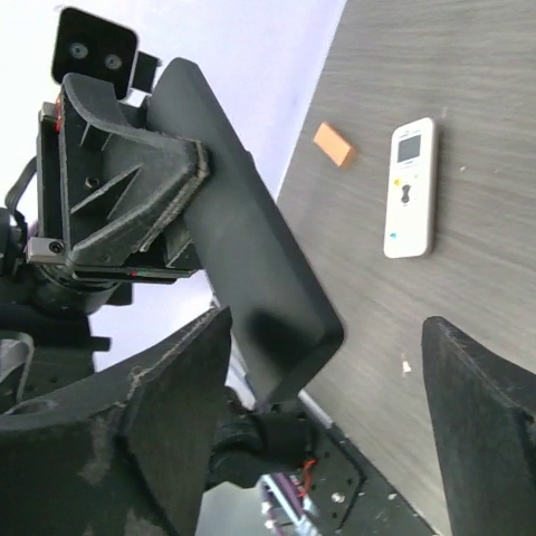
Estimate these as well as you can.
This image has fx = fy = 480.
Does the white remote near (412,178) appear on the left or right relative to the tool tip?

Horizontally, the white remote near (412,178) is offset from the gripper to the right.

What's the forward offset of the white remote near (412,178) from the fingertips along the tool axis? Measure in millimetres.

Ignoring sideways offset, the white remote near (412,178) is ahead of the fingertips along the tool axis by 271 millimetres.

